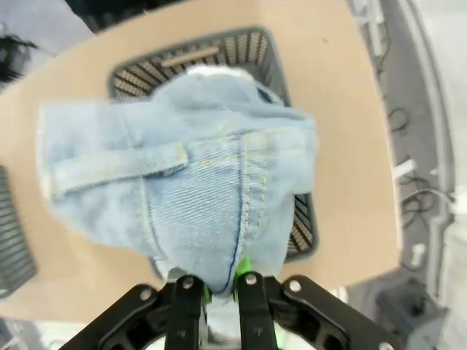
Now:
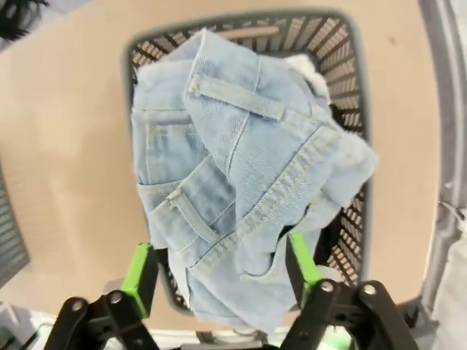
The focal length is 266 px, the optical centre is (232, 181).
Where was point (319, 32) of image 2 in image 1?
[250, 45]
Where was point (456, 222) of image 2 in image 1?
[447, 206]
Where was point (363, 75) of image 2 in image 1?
[281, 71]
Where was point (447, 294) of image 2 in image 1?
[451, 278]
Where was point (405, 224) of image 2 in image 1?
[364, 195]
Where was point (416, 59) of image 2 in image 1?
[349, 51]
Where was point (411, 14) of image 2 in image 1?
[341, 13]
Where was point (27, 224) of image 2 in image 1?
[36, 236]
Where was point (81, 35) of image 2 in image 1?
[73, 71]
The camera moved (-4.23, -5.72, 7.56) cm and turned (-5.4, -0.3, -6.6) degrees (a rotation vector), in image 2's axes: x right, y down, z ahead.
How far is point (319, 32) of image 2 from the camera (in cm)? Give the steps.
Same point in image 1: (250, 45)
Lens distortion: too large to triangulate
Estimated depth ≈ 24.4 cm
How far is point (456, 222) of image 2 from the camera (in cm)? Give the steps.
Same point in image 1: (447, 206)
Lens distortion: too large to triangulate
Estimated depth ≈ 122.1 cm
